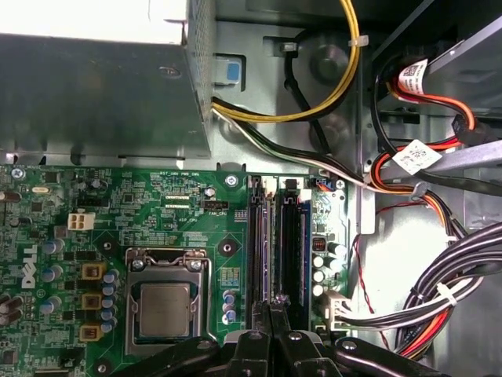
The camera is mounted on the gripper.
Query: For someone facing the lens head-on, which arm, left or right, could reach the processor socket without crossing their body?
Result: right
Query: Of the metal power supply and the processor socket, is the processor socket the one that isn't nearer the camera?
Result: yes
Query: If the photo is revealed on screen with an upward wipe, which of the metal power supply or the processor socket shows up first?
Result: the processor socket
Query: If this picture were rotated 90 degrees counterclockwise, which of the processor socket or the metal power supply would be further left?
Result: the metal power supply
